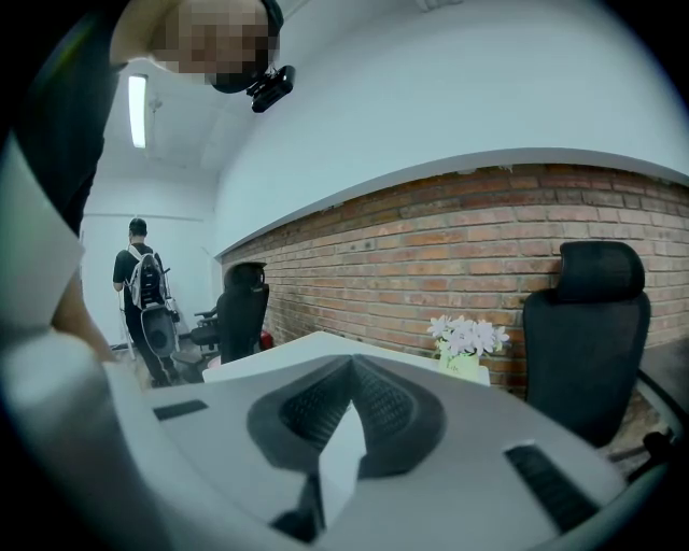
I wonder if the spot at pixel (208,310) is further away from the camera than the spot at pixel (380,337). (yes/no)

Yes

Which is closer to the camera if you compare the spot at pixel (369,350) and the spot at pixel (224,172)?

The spot at pixel (369,350)

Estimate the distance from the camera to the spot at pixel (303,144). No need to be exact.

79 centimeters

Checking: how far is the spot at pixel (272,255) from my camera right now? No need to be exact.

128 centimeters

